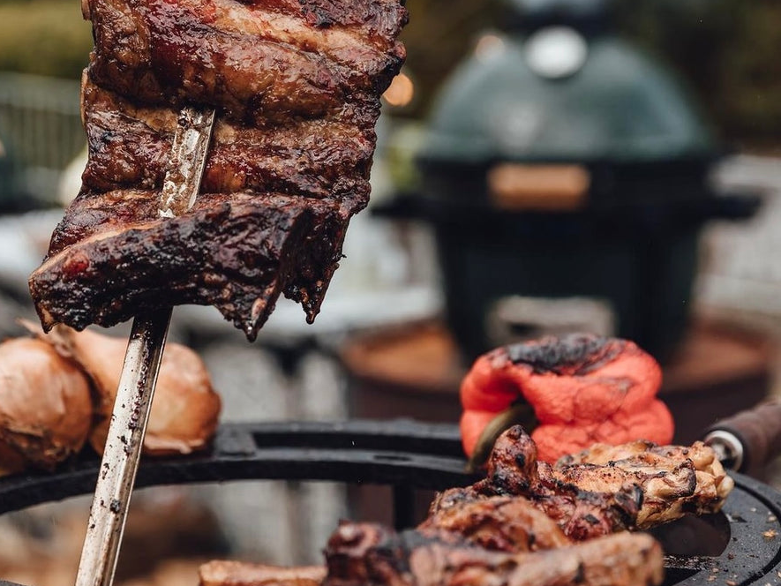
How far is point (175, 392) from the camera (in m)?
1.066
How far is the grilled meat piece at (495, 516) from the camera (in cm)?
82.9
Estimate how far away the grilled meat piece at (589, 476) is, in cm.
90.4
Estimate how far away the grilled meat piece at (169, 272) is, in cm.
88.7
